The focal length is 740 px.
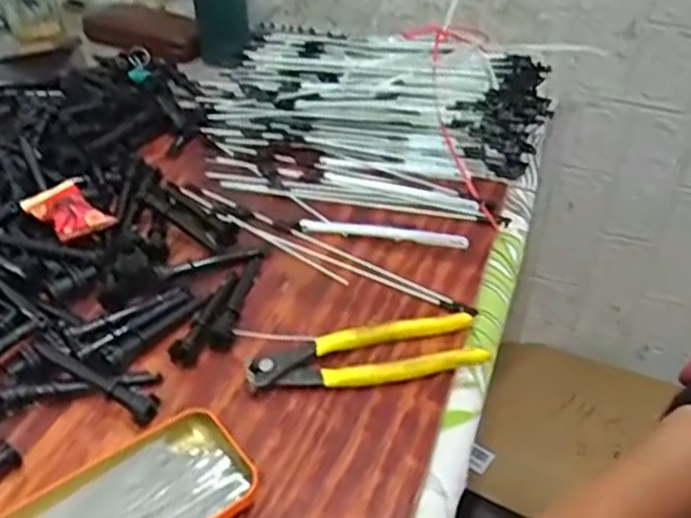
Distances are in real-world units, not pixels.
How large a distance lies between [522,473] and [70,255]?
643 mm

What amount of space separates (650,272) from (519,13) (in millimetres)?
448

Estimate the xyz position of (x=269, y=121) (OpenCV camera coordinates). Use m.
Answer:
(-0.078, -0.141, 0.759)

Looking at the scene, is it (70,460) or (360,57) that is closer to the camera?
(70,460)

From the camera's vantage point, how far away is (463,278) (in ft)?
2.011

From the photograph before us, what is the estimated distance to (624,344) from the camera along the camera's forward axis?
3.973ft

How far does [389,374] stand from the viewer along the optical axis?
51.3 cm

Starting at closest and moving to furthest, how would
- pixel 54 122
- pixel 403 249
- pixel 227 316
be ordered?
pixel 227 316, pixel 403 249, pixel 54 122

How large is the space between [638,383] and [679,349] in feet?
0.369

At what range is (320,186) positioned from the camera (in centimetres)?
68.9

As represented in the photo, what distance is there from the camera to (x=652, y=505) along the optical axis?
31.5 centimetres

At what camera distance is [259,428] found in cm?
49.0

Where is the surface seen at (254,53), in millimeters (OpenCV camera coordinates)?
(-97, -219, 787)

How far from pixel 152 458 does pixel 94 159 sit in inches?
13.23

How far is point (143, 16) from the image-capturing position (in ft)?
3.129

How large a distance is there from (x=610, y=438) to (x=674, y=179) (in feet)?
1.203

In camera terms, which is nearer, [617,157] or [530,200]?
[530,200]

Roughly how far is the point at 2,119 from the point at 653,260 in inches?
35.12

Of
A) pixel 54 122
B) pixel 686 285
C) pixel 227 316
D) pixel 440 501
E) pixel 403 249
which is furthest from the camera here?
pixel 686 285

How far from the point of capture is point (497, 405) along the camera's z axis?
1074mm

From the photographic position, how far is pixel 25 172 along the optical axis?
0.653 meters

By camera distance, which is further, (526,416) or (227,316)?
(526,416)

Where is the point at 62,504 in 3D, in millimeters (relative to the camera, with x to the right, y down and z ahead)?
(-163, 141, 440)
